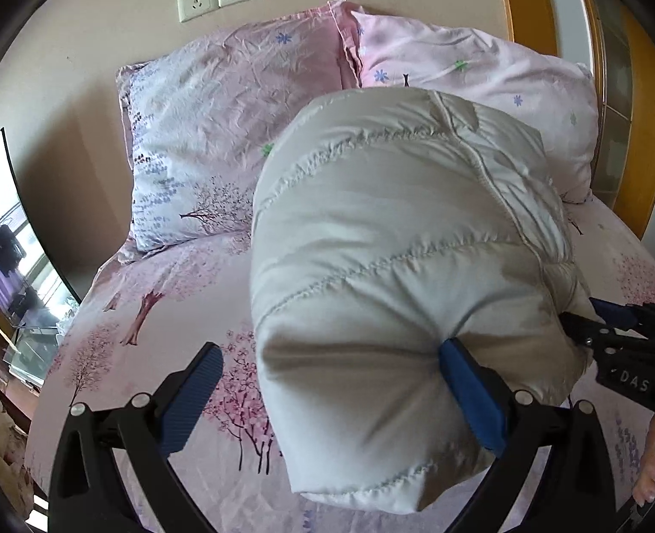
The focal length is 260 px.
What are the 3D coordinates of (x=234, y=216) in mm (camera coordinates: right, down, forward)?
(-145, -78, 388)

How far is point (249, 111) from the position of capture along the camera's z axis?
340 millimetres

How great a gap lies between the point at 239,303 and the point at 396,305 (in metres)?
0.23

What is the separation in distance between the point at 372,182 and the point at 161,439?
0.14 metres

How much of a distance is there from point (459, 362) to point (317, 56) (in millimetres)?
456

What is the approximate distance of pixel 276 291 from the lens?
12.7 centimetres

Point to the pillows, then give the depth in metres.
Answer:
[230, 133], 0.348 metres

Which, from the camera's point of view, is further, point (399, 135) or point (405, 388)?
point (399, 135)

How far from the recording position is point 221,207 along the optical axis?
379 millimetres

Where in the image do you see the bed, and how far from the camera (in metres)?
(132,361), 0.240 metres

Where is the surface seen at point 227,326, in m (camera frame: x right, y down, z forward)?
(-0.111, 0.065, 0.271)

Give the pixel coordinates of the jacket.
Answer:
[396,266]

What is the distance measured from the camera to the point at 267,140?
1.174 feet

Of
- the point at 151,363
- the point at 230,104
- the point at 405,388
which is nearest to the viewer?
the point at 405,388

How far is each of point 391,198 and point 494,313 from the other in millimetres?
75

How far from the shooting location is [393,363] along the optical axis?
0.10 m

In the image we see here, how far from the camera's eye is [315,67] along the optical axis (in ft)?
1.11

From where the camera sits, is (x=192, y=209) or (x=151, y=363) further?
(x=192, y=209)

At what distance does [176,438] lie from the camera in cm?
6.2

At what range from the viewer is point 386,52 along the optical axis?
30.5 cm
